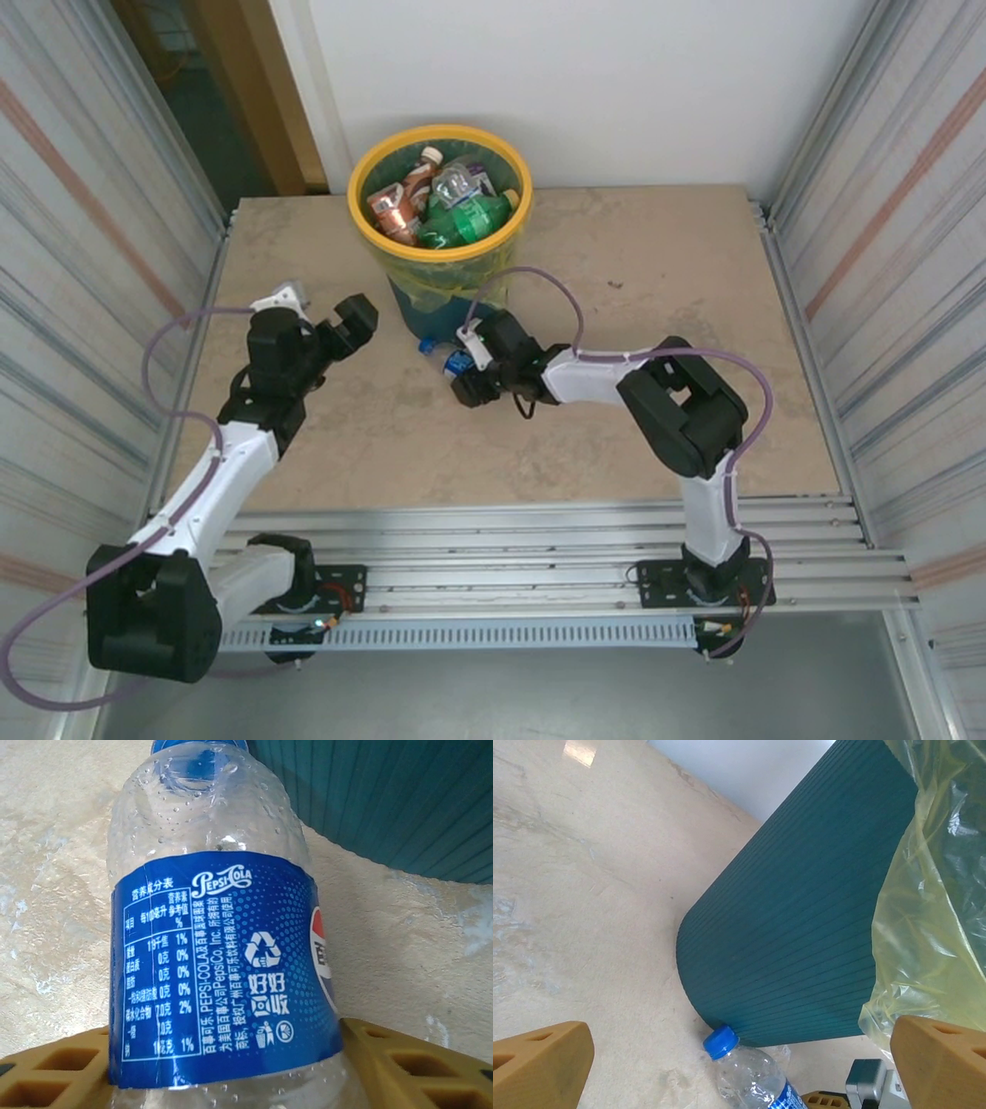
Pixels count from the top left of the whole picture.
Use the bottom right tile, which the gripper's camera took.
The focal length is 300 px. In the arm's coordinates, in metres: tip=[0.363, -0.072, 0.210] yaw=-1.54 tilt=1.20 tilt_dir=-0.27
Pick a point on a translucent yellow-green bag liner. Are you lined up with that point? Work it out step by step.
Translucent yellow-green bag liner: pixel (932, 894)
Spot straight below the gripper: (575, 1093)
Gap right in the picture ≈ 0.059 m
Gap up in the picture ≈ 0.054 m
Picture right, in the arm's axes = (cos(yaw), sin(yaw)) = (cos(-1.54), sin(-1.54)) = (0.031, -1.000)
Picture up, in the arm's axes = (-sin(yaw), cos(yaw)) = (1.000, 0.031)
Move = gap right * picture right + gap up * picture up = 0.059 * (0.031, -1.000) + 0.054 * (1.000, 0.031) = (0.056, -0.057) m
Goal = tip + move = (0.363, -0.072) + (0.056, -0.057) = (0.419, -0.129) m
Distance to move = sqrt(0.056^2 + (-0.057)^2) = 0.080 m
Lined up (within 0.02 m)? 0.080 >= 0.02, so no
